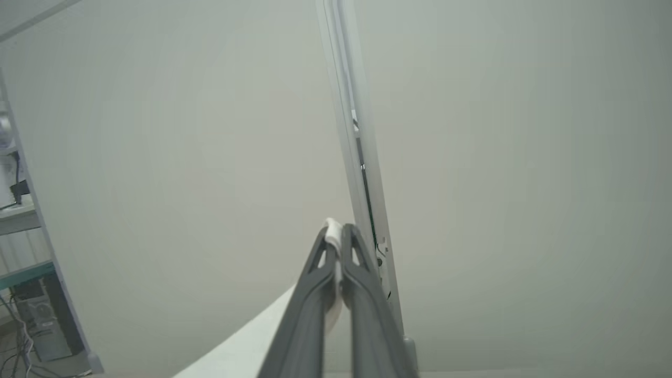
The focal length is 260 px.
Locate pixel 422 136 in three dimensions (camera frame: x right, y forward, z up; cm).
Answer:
(19.3, 55.6, 10.8)

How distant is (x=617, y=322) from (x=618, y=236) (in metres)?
0.191

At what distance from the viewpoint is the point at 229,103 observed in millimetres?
617

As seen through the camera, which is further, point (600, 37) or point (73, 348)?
point (73, 348)

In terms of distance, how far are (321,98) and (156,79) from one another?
0.420 meters

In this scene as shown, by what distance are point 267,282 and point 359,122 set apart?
462 millimetres

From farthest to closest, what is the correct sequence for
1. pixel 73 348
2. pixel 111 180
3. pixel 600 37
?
pixel 73 348
pixel 111 180
pixel 600 37

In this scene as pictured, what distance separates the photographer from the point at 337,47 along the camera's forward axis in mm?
551

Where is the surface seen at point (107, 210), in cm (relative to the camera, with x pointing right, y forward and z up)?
(-64.4, 73.0, -6.6)

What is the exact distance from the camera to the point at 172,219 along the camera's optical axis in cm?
70.0

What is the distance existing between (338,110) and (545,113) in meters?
0.412

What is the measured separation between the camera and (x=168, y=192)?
2.262 ft

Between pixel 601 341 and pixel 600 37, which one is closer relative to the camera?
pixel 600 37

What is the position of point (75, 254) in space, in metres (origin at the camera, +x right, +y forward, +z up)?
(-0.793, 0.776, -0.207)

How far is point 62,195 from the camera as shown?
74.8 cm

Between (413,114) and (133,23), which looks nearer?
(413,114)

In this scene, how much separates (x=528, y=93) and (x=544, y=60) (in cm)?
6.5

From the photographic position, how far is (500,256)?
0.552m

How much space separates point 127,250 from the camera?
0.740 m

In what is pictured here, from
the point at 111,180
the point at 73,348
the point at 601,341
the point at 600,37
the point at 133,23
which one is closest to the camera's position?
the point at 600,37

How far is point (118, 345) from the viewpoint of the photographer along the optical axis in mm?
806

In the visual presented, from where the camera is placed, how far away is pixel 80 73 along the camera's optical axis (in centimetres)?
66.6

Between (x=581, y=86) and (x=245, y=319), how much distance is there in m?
0.925
